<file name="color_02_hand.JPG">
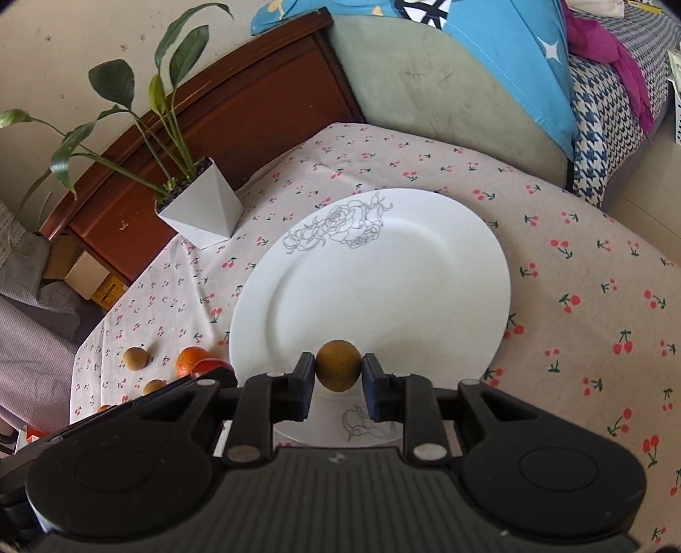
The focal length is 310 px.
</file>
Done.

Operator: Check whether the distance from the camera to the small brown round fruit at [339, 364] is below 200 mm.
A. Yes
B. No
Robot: A. Yes
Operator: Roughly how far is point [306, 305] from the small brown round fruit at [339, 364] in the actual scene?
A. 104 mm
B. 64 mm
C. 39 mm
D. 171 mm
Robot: A. 104 mm
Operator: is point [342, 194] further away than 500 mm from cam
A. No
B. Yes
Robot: A. No
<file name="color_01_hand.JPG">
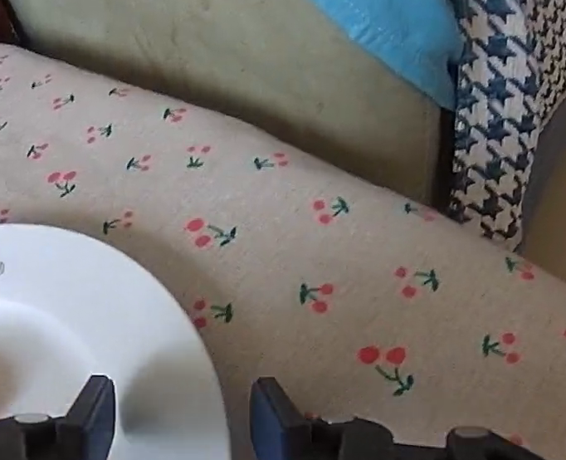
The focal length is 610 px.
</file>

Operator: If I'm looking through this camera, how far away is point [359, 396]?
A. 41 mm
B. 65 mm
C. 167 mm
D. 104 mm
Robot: C. 167 mm
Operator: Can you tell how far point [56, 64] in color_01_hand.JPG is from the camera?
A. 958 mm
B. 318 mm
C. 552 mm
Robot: B. 318 mm
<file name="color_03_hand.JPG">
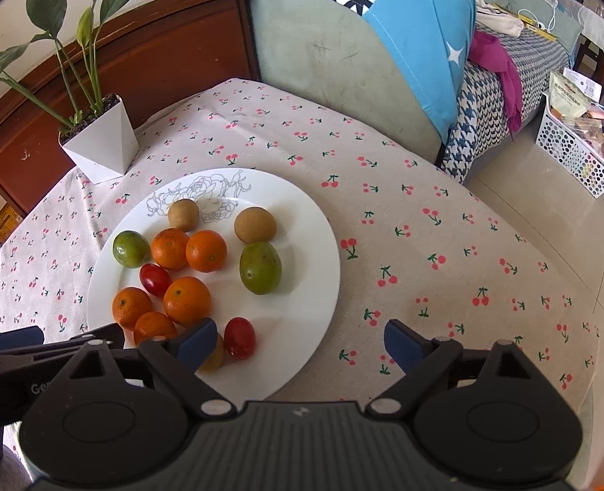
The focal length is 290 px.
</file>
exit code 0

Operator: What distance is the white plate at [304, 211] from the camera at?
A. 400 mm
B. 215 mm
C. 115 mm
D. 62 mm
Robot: B. 215 mm
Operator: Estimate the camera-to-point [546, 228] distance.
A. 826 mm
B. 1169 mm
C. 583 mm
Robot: C. 583 mm
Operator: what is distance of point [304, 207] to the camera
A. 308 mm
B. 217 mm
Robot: B. 217 mm
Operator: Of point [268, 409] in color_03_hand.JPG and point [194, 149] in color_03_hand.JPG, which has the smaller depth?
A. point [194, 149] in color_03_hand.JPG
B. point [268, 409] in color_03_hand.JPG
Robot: B. point [268, 409] in color_03_hand.JPG
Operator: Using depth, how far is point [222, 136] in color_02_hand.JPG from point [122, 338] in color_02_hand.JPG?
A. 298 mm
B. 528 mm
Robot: A. 298 mm
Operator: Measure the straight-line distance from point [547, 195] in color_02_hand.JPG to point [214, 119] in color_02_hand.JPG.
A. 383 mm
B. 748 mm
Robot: A. 383 mm
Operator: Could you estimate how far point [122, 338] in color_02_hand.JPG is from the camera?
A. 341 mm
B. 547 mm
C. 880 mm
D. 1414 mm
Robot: A. 341 mm
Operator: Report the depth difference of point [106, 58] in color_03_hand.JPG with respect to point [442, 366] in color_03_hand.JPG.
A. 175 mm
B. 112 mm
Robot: A. 175 mm
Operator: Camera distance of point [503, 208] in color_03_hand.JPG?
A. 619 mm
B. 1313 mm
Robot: A. 619 mm
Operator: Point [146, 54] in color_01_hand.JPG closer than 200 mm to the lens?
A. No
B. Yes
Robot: A. No
